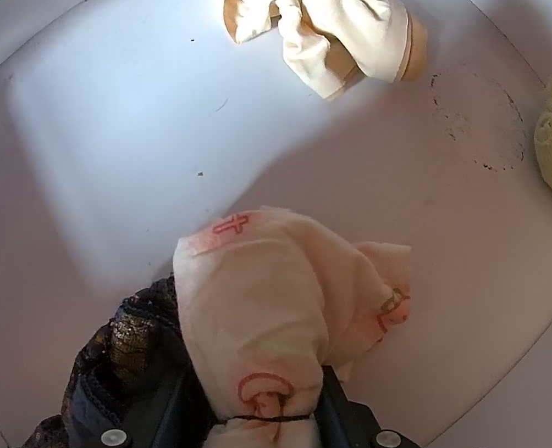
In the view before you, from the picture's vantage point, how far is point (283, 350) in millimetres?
89

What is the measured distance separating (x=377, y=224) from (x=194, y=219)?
0.079m

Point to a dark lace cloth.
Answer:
(126, 352)

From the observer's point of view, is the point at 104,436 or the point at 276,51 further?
the point at 276,51

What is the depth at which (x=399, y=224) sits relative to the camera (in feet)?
0.468

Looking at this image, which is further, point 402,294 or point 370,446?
point 402,294

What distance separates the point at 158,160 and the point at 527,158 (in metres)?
0.200

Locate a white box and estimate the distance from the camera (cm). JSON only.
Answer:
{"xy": [142, 122], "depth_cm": 15.7}

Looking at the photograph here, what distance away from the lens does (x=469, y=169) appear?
0.151 metres

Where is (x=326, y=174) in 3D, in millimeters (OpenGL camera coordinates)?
(22, 22, -148)

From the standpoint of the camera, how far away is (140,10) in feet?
0.588

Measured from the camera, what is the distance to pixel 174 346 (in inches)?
3.90

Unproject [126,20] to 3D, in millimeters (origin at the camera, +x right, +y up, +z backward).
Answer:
(-91, 139, -178)

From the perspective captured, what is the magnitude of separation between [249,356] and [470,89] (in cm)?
18.8

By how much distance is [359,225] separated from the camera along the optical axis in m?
0.142

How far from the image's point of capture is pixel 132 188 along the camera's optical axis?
149 millimetres

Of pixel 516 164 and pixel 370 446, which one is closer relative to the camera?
pixel 370 446

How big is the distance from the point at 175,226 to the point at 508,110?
0.662ft

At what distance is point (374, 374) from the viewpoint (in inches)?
5.04
